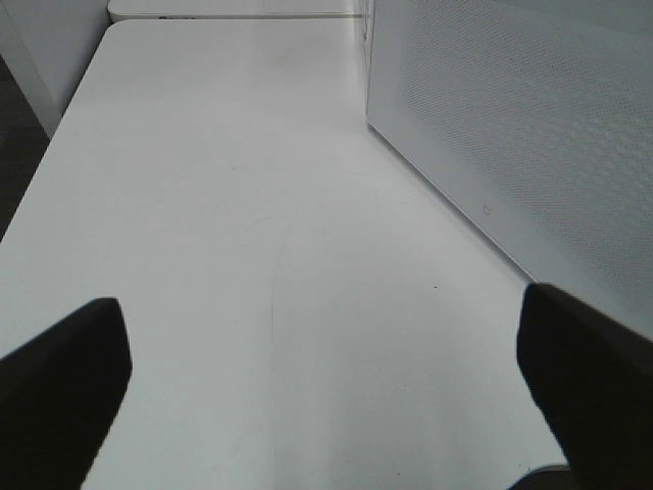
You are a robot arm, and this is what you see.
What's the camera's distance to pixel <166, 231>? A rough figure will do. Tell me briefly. 465 mm from the camera.
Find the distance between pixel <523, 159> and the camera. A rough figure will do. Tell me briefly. Around 369 mm.
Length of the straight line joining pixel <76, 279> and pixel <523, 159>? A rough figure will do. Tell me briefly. Just about 374 mm.
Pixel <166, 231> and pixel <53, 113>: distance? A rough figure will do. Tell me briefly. approx 232 mm
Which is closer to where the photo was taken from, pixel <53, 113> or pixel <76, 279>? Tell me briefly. pixel <76, 279>
